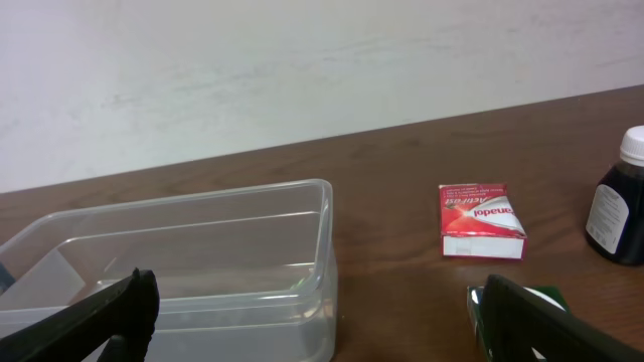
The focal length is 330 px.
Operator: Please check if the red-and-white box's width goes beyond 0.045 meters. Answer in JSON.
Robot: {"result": true}
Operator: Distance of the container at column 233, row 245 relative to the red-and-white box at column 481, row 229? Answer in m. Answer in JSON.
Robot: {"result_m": 0.239}
